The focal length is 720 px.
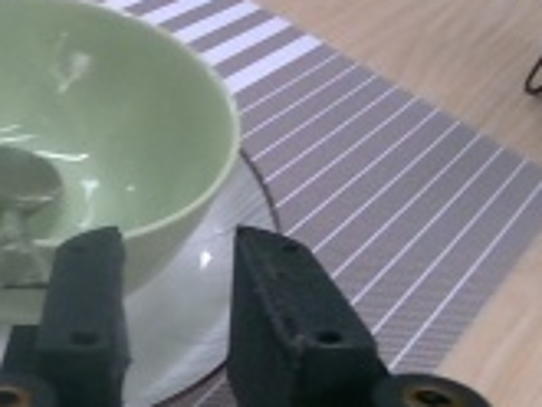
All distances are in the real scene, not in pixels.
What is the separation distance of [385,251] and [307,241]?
0.034m

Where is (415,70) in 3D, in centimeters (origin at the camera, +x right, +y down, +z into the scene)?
(7.9, -7.5, 44.1)

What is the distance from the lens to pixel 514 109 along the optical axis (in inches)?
17.24

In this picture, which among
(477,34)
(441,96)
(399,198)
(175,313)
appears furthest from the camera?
(477,34)

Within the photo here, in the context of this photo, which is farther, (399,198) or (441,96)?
(441,96)

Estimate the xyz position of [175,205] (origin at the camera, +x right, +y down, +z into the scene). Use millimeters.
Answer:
(-32, 1, 238)

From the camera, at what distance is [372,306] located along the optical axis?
0.290 m

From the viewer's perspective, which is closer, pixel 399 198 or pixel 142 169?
pixel 142 169

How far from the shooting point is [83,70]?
0.257 m

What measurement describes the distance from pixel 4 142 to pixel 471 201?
0.715ft

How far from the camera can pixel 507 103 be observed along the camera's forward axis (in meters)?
0.443

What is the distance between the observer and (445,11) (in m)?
0.514

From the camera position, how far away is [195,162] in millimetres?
235

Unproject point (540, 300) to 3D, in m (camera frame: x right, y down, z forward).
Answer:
(0.108, 0.041, 0.323)

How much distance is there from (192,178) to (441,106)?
0.221 m

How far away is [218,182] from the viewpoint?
19.8 centimetres

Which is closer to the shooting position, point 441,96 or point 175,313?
point 175,313

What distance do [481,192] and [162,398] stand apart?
224 millimetres

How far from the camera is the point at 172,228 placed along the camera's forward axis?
0.188 meters

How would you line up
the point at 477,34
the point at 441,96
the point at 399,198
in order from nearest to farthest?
1. the point at 399,198
2. the point at 441,96
3. the point at 477,34

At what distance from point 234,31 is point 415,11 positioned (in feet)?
0.468

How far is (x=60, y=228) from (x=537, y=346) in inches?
7.48

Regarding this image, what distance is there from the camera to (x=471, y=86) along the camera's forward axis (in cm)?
44.4
